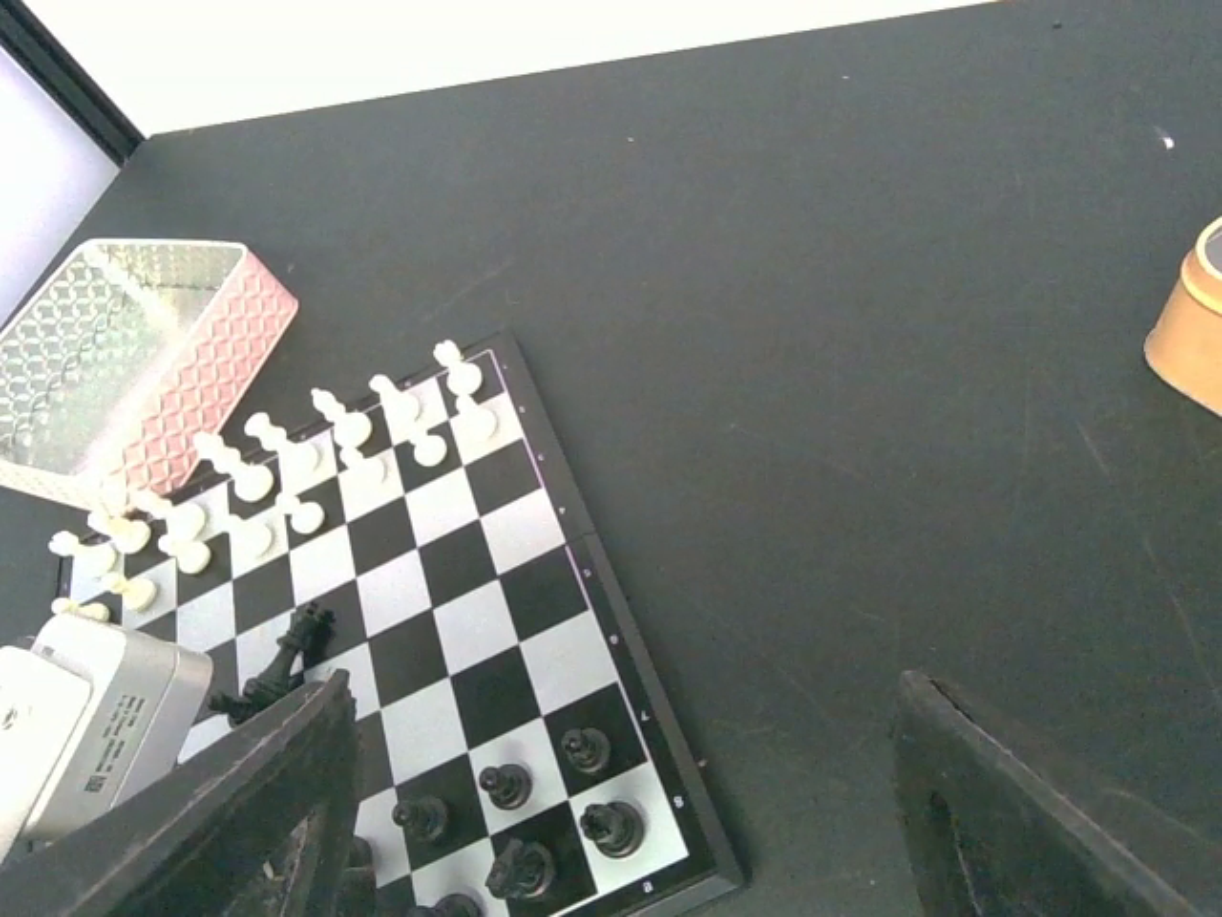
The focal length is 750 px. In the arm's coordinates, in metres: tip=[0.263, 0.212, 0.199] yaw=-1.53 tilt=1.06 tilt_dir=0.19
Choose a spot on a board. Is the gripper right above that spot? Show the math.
Board: at (485, 639)
Going straight down, the gripper lands at: (772, 866)
Error right in the image ≈ -0.104 m
Error up in the image ≈ 0.084 m
Image right, in the arm's axes = (cos(yaw), sin(yaw)) = (cos(-1.53), sin(-1.53)) = (0.041, -0.999)
Image up, in the arm's axes = (-sin(yaw), cos(yaw)) = (0.999, 0.041)
Move = error right × image right + error up × image up = -0.104 × (0.041, -0.999) + 0.084 × (0.999, 0.041) = (0.080, 0.107) m
Goal = tip + move = (0.263, 0.212) + (0.080, 0.107) = (0.343, 0.319) m
Distance to move = √(0.080² + 0.107²) = 0.134 m
Lined up (within 0.02 m)? 0.134 ≥ 0.02, so no
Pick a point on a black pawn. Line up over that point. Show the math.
Black pawn: at (506, 784)
Going straight down, the gripper lands at: (772, 866)
Error right in the image ≈ -0.085 m
Error up in the image ≈ 0.025 m
Image right, in the arm's axes = (cos(yaw), sin(yaw)) = (cos(-1.53), sin(-1.53)) = (0.041, -0.999)
Image up, in the arm's axes = (-sin(yaw), cos(yaw)) = (0.999, 0.041)
Move = error right × image right + error up × image up = -0.085 × (0.041, -0.999) + 0.025 × (0.999, 0.041) = (0.021, 0.086) m
Goal = tip + move = (0.263, 0.212) + (0.021, 0.086) = (0.284, 0.298) m
Distance to move = √(0.021² + 0.086²) = 0.089 m
Lined up already (within 0.02 m)? 0.089 ≥ 0.02, so no
